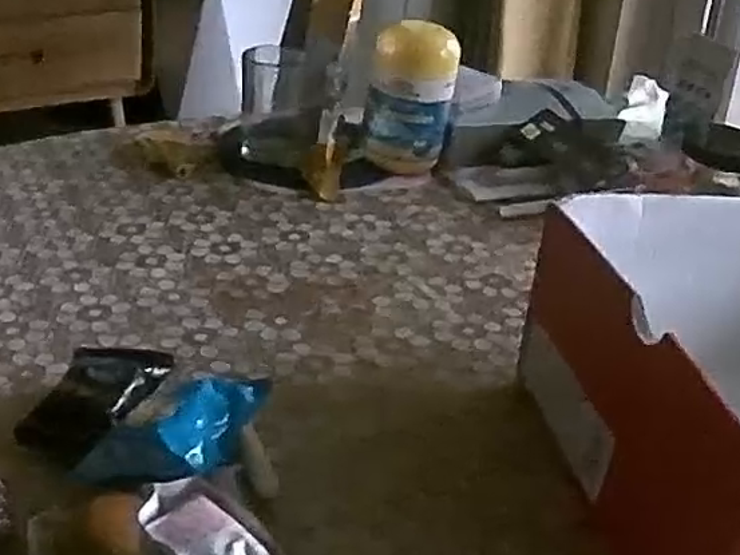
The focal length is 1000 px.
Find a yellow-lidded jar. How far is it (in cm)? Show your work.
Position in the image: (414, 58)
Edges: (369, 91), (451, 103)
Apparent size = √((451 - 369)² + (103 - 91)²) = 83 px
True size ≈ 5.9 cm
Distance from the camera = focal length × true size / apparent size = 1000 × 5.9 / 83 = 71.1 cm
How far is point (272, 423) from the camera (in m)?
0.484
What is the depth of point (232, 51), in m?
1.782
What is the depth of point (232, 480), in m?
0.422
